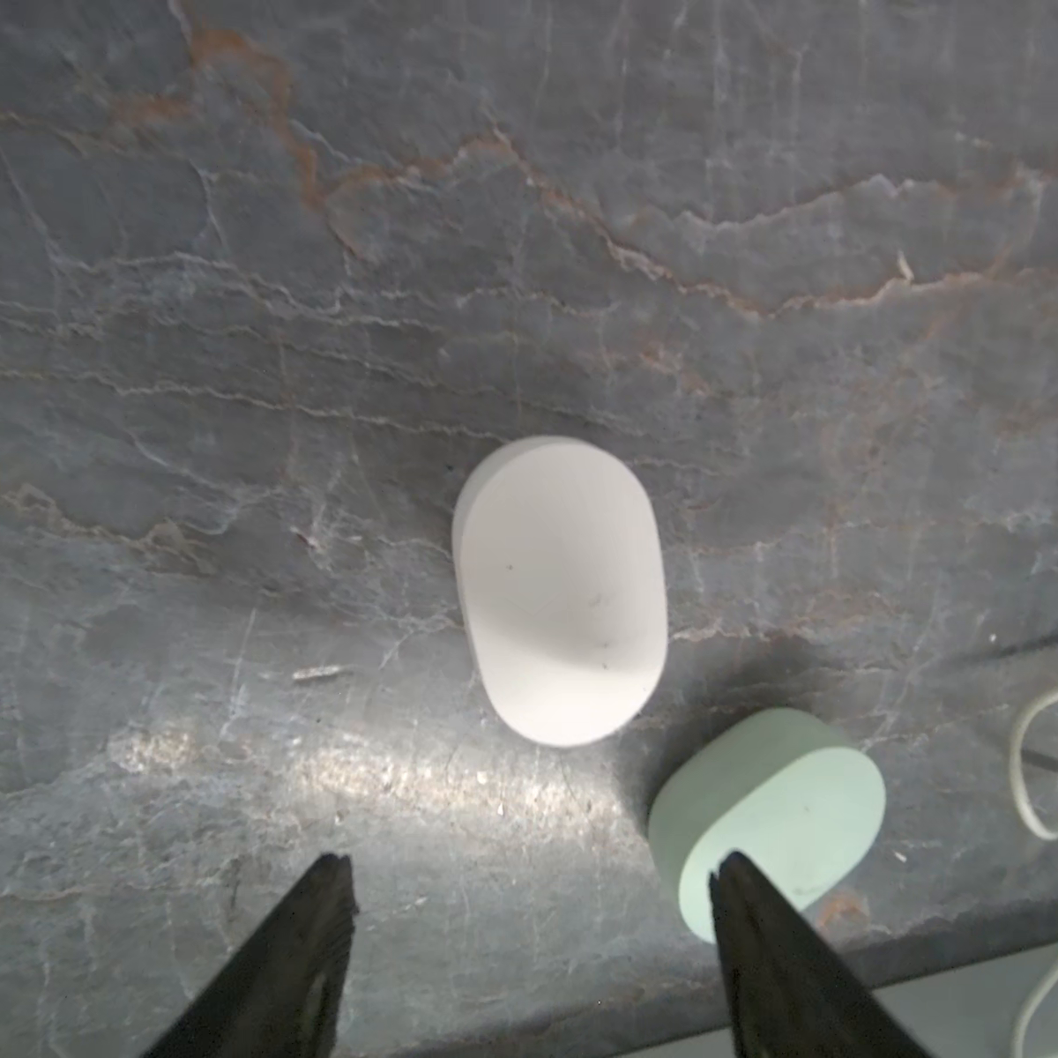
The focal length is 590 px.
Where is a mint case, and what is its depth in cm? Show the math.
Location: (767, 808)
Endpoints: (671, 892), (857, 749)
Apparent size = √((857 - 671)² + (892 - 749)²) = 235 px
Actual size ≈ 5.4 cm
Distance = focal length × actual size / apparent size = 590 × 5.4 / 235 = 13.6 cm
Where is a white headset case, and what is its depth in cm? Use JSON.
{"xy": [557, 592], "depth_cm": 11.7}
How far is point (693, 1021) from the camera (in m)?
0.185
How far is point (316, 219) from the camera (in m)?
0.112
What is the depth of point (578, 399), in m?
0.131
